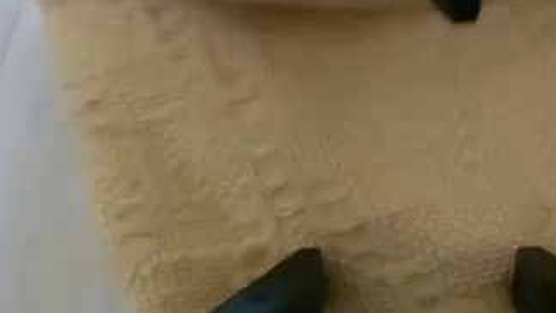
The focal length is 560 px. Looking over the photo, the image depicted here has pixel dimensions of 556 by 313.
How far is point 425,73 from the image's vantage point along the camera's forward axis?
0.12 m

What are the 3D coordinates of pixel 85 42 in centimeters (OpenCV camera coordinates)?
(-4.4, -2.6, 14.1)

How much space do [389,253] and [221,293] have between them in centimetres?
3.4

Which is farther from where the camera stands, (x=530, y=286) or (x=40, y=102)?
(x=40, y=102)

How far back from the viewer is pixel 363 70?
127 mm

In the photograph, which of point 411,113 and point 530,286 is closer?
point 530,286

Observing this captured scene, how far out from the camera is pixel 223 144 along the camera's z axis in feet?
0.41

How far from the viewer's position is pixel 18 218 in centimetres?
13.2

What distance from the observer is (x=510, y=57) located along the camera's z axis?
0.12m

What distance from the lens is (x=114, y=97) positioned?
13.3 centimetres

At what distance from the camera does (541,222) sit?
104 mm

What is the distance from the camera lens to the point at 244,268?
4.44 inches

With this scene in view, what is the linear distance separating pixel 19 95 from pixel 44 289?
0.157 feet

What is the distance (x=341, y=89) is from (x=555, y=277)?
63mm

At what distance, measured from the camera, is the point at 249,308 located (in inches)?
3.04

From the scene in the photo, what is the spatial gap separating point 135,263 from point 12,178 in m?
0.04

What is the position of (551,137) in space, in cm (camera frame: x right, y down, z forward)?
(5.7, -0.4, 11.1)

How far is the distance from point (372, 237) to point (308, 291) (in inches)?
1.11

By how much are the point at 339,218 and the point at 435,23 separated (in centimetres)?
5.3

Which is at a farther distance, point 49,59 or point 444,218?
point 49,59

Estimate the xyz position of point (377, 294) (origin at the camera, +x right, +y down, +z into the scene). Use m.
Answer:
(0.019, 0.026, 0.105)
